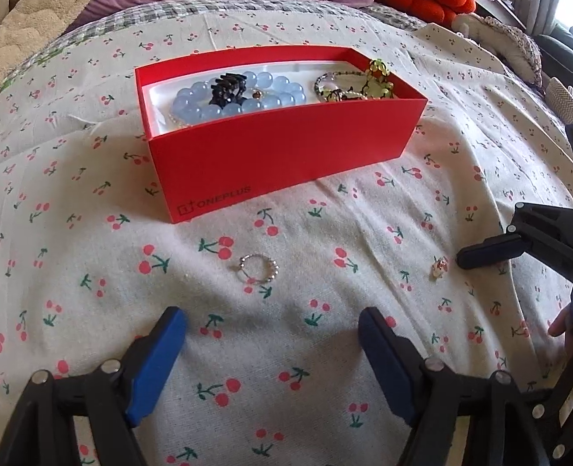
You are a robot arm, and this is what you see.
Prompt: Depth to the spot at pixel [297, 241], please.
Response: 0.141 metres

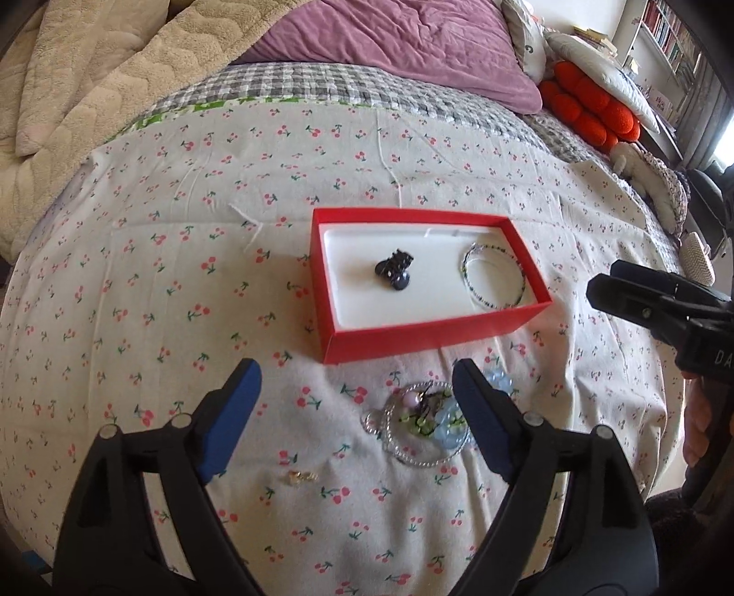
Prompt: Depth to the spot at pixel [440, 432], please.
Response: 0.176 metres

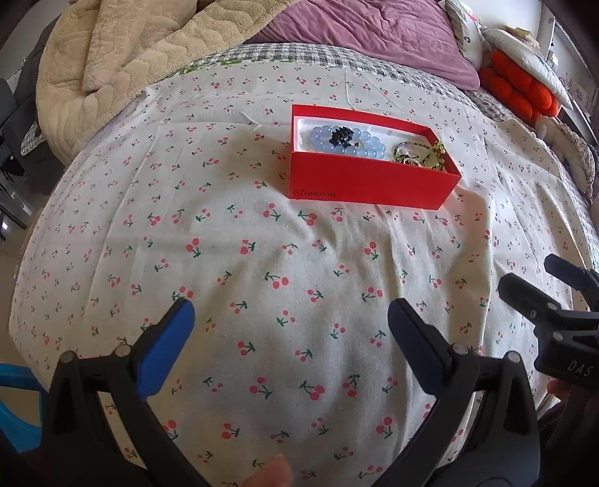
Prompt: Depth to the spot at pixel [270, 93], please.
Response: 0.338 metres

